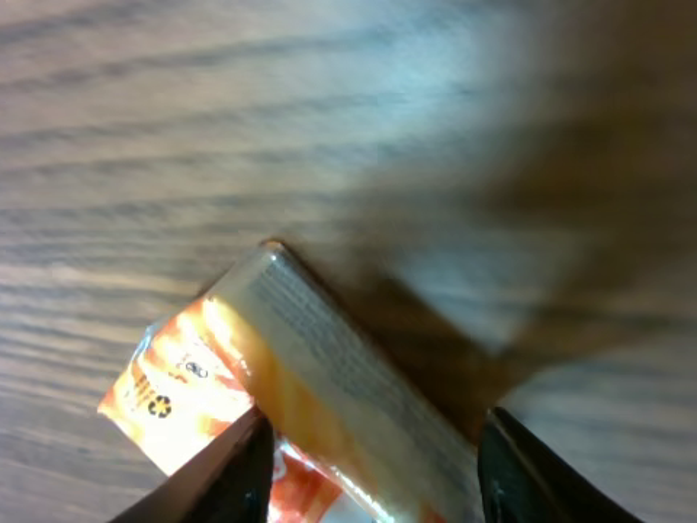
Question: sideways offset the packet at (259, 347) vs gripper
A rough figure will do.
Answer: From here, 2 centimetres to the left.

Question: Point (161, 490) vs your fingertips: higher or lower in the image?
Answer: In the image, point (161, 490) appears lower than the fingertips.

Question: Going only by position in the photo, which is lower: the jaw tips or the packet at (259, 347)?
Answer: In the photo, the jaw tips appear lower than the packet at (259, 347).

